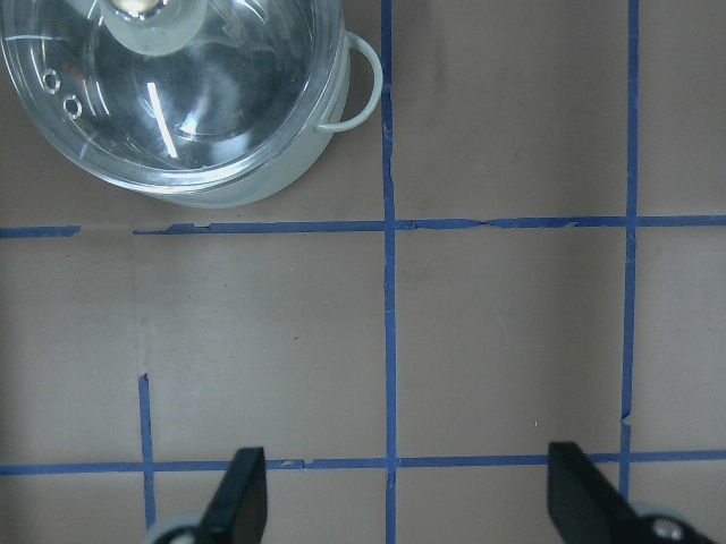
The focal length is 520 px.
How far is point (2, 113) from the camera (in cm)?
50.0
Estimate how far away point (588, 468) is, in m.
0.128
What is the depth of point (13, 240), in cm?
50.9
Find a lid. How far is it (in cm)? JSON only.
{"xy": [167, 96], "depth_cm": 42.3}
